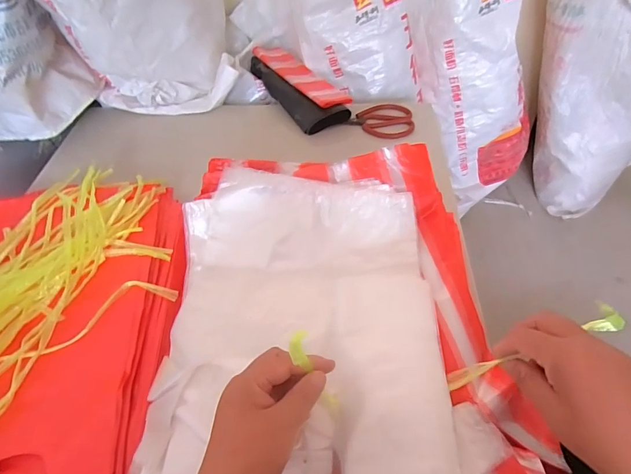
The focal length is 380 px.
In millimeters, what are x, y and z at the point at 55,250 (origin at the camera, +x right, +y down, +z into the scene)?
(-393, 20, 573)

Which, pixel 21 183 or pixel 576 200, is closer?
pixel 21 183

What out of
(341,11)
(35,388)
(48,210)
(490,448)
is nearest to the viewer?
(490,448)

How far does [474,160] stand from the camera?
1096mm

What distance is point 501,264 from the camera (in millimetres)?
1235

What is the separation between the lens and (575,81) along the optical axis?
38.01 inches

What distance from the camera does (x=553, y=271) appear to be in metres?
1.130

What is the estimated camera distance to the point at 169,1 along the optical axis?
0.744 m

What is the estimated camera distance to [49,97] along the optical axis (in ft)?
2.414

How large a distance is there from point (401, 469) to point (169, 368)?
25.3 cm

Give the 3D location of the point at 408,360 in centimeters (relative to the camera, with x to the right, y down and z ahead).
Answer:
(9.2, 12.2, 37.5)

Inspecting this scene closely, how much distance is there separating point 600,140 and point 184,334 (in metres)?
1.163

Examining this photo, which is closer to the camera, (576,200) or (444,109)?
(444,109)

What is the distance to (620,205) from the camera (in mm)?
1103

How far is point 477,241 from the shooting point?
1.276 metres

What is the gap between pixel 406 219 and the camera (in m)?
0.474

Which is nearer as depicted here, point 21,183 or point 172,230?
point 172,230

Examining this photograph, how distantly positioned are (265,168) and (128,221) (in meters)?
0.250

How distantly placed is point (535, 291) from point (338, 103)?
2.811 feet

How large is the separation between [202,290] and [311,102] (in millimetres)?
488

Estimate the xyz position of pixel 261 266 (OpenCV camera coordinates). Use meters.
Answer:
(-0.067, 0.037, 0.476)

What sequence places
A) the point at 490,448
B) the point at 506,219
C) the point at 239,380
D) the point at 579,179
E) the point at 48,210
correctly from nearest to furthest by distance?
the point at 239,380 → the point at 490,448 → the point at 48,210 → the point at 579,179 → the point at 506,219

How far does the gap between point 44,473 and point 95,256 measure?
0.277 m
